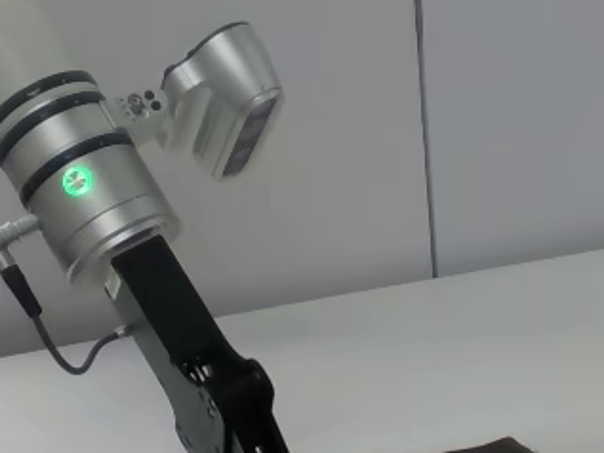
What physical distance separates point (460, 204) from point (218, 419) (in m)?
0.43

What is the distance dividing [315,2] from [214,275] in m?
0.21

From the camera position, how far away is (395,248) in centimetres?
88.9

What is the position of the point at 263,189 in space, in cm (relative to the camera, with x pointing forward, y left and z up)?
(85.7, 2.8, 2.8)

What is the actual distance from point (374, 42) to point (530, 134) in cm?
14.3

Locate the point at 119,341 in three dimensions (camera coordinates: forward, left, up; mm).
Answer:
(806, 129, -81)

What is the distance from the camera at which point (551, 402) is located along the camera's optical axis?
2.111 feet

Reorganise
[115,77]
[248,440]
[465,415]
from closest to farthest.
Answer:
[248,440] → [465,415] → [115,77]

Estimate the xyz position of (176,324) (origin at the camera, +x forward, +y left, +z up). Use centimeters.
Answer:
(51.1, 5.6, -4.4)

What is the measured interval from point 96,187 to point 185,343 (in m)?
0.08

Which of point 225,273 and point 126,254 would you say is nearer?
point 126,254

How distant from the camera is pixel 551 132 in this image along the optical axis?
89.2 cm

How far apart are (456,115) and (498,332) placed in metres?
0.20

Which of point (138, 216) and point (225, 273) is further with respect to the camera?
point (225, 273)

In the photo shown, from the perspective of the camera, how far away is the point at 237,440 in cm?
50.2

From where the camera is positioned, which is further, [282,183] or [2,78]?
[282,183]

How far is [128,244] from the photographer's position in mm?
513

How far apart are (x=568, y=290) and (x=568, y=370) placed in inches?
5.52

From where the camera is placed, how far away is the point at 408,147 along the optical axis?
0.87 metres

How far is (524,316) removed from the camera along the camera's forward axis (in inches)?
30.41

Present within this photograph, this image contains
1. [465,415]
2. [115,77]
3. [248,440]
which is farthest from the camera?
[115,77]

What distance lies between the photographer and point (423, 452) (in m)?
0.60

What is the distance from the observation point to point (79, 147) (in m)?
0.51
